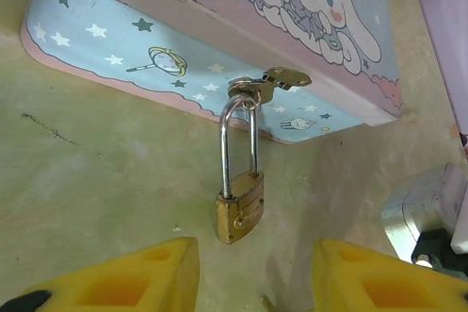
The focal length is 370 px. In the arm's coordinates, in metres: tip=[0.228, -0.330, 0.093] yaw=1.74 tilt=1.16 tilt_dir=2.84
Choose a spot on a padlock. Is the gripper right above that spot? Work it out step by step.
Padlock: at (241, 196)
Where the gripper would land: (110, 249)
Gap right in the image: about 0.047 m
Gap up in the image: about 0.026 m
Image right, in the arm's axes = (cos(yaw), sin(yaw)) = (cos(1.74), sin(1.74)) = (-0.168, 0.986)
Image up, in the arm's axes = (-sin(yaw), cos(yaw)) = (-0.986, -0.168)
Move = gap right * image right + gap up * image up = 0.047 * (-0.168, 0.986) + 0.026 * (-0.986, -0.168) = (-0.034, 0.042) m
Goal = tip + move = (0.228, -0.330) + (-0.034, 0.042) = (0.194, -0.288) m
Length of the move = sqrt((-0.034)^2 + 0.042^2) = 0.054 m
Lined up (within 0.02 m)? 0.054 >= 0.02, so no
